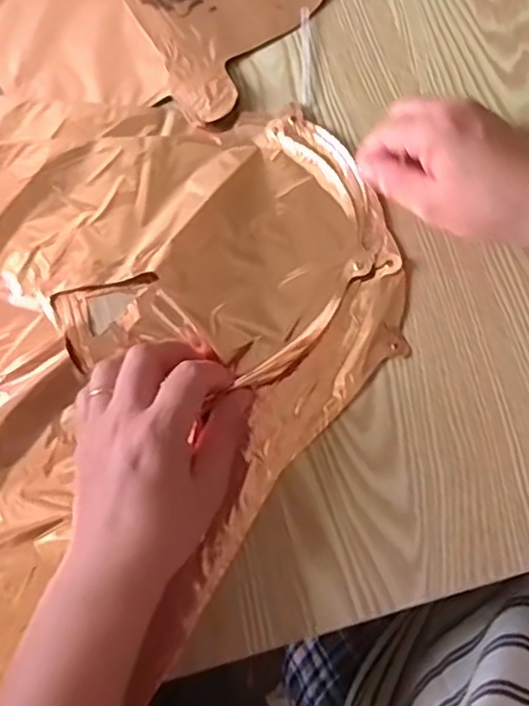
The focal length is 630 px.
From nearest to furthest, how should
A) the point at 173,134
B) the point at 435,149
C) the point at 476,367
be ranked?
the point at 435,149, the point at 476,367, the point at 173,134

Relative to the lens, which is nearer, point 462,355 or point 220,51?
point 462,355

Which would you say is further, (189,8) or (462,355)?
(189,8)

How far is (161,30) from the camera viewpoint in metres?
0.445

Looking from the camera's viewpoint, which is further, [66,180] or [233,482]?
[66,180]

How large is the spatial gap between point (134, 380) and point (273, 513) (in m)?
0.111

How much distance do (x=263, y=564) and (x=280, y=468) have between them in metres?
0.051

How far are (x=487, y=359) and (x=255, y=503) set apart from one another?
0.161 metres

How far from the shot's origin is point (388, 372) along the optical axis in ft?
1.259

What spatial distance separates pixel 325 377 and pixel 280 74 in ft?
0.715

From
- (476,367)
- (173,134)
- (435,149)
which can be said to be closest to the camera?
(435,149)

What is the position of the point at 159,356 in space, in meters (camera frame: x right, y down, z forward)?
(-0.057, 0.000, 0.371)

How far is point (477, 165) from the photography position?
0.304 meters

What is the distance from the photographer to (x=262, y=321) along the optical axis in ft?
1.316

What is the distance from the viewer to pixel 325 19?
0.426m

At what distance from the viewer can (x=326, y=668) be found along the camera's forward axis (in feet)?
1.806

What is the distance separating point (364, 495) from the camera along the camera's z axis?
37.8cm

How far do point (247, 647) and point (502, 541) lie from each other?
14.9 cm

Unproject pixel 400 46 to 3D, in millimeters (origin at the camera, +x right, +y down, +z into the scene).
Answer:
(97, -221, 414)

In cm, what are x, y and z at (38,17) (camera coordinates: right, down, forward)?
(-17.4, -25.8, 47.1)

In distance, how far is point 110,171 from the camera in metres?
0.439

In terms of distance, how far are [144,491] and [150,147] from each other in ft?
0.762

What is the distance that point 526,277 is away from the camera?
377mm
